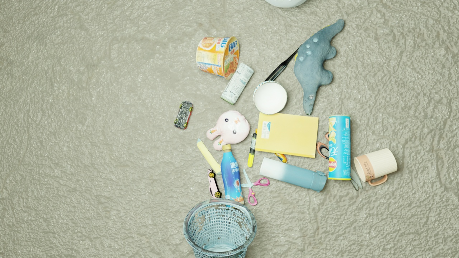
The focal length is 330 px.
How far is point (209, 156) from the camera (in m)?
1.19
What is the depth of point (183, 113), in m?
1.21
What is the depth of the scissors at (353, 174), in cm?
111.7
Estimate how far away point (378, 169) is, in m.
1.03
